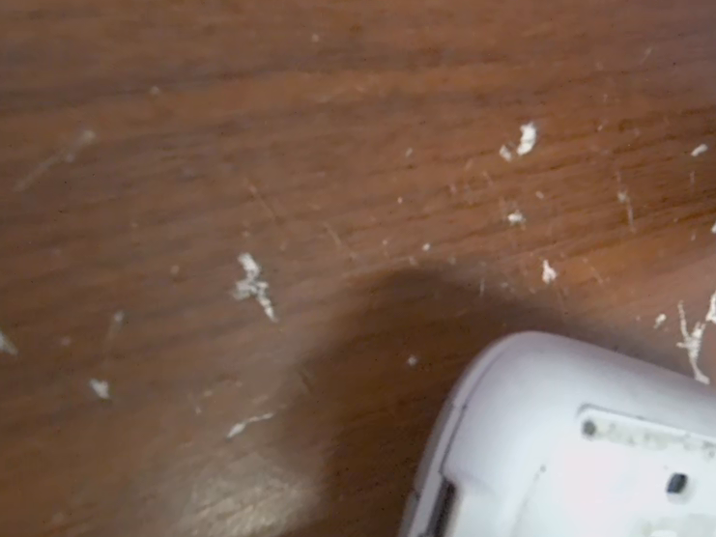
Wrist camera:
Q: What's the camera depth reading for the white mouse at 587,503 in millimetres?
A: 108
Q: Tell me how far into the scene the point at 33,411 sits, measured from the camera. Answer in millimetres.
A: 90
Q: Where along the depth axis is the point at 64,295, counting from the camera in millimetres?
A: 92
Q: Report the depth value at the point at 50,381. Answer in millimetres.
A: 91
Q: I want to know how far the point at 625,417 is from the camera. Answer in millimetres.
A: 112
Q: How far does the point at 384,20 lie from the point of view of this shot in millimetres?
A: 112
